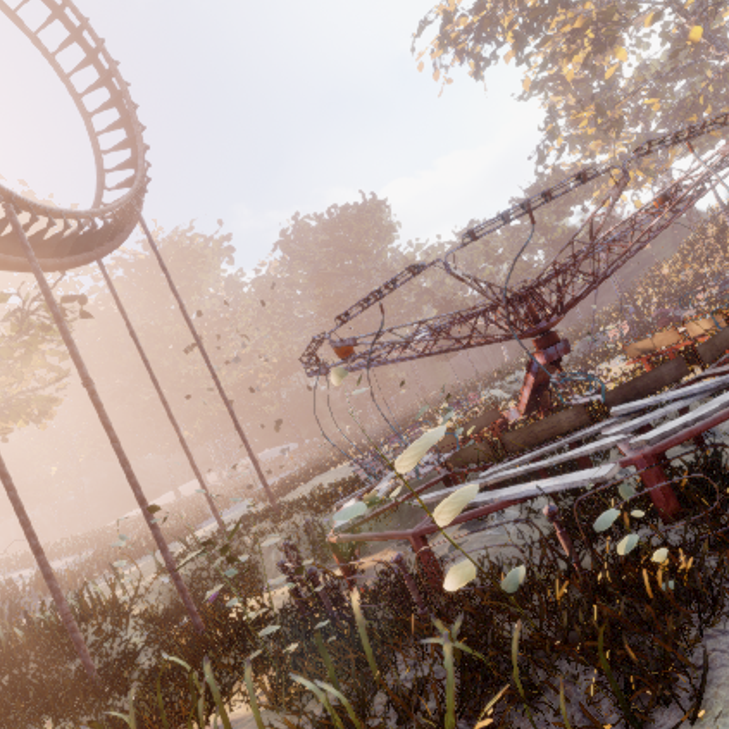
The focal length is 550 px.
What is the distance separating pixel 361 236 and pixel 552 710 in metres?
67.7

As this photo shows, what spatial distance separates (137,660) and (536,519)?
8981 millimetres

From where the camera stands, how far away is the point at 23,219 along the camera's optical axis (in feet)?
214

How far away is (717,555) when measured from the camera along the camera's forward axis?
498 centimetres

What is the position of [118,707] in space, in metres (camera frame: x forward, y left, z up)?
(9.88, 4.35, -6.11)

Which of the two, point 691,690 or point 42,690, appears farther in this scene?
point 42,690

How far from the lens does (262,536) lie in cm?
1648

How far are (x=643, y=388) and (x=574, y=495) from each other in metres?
2.11

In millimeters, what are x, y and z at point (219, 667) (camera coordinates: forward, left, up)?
(8564, 2224, -4722)

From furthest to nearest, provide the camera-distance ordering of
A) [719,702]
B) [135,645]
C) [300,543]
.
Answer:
1. [300,543]
2. [135,645]
3. [719,702]

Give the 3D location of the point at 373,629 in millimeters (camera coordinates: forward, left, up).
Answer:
(6858, -126, -3348)

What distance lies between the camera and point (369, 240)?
69.6 metres

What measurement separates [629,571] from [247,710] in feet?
17.4

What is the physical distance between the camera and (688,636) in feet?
12.7

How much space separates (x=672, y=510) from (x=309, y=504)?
41.7 feet

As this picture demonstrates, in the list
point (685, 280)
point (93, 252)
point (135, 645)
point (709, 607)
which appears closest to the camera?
point (709, 607)

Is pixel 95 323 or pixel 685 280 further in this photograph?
pixel 95 323

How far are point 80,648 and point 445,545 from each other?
727 centimetres

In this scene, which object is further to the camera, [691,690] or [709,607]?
[709,607]

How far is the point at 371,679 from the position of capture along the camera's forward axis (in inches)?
223

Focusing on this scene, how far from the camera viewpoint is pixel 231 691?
24.4ft

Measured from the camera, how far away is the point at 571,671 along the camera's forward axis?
458 cm

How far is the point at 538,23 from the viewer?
107 feet
